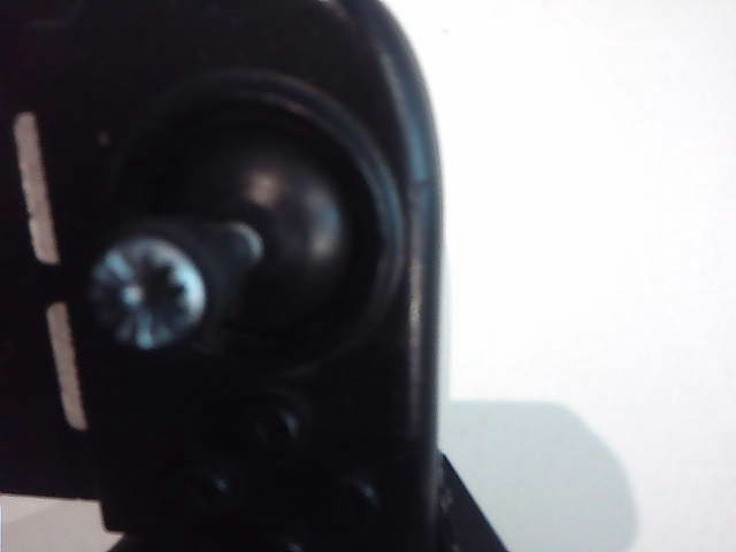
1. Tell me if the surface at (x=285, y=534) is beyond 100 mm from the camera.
no
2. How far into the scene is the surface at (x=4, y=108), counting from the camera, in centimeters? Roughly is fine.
I'd say 6 cm.
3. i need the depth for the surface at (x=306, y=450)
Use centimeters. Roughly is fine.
About 6 cm from the camera.
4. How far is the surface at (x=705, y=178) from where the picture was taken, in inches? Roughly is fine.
That's 4 in.
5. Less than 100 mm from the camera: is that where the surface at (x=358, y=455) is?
yes
